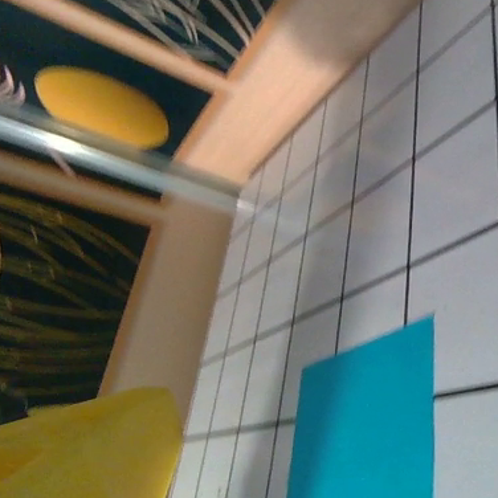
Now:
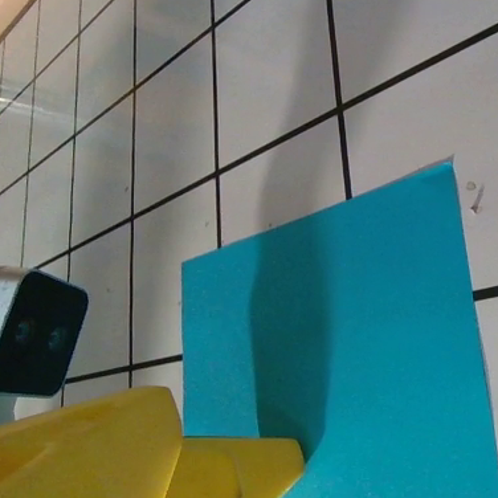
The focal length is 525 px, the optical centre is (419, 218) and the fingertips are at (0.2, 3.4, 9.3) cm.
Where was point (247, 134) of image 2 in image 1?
[433, 237]
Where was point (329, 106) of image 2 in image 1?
[495, 219]
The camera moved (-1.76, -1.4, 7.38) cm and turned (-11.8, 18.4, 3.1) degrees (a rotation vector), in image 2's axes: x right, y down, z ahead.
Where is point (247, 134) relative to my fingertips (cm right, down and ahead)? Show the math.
Same point in image 1: (433, 237)
Lens distortion: small
With the camera's turn undone = (433, 237) rotated by (11.8, -18.4, -3.1) degrees = (256, 129)
Shift in x = 256 - 247 = 9 px, too small to triangulate
Depth by eye: about 29.2 cm
Right of the camera = (x - centre x) * depth / focal length = (247 - 419) * 29.2 / 525 = -9.6 cm
Down from the camera = (y - centre y) * depth / focal length = (134 - 218) * 29.2 / 525 = -4.7 cm
From the fingertips = (right, down, depth) - fingertips = (-9.6, -4.7, 29.2) - (0.2, 3.4, 9.3) = (-9.8, -8.1, 19.9) cm
Between the fingers? no
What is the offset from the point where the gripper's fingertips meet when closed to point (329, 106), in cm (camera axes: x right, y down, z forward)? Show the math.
Same point in image 1: (495, 219)
Lens distortion: small
With the camera's turn undone = (495, 219) rotated by (11.8, -18.4, -3.1) degrees = (321, 109)
Shift in x = 321 - 329 = -8 px, too small to triangulate
Depth by eye: about 25.6 cm
Right of the camera = (x - centre x) * depth / focal length = (329 - 419) * 25.6 / 525 = -4.4 cm
Down from the camera = (y - centre y) * depth / focal length = (106 - 218) * 25.6 / 525 = -5.5 cm
From the fingertips = (right, down, depth) - fingertips = (-4.4, -5.5, 25.6) - (0.2, 3.4, 9.3) = (-4.6, -8.9, 16.3) cm
Between the fingers? no
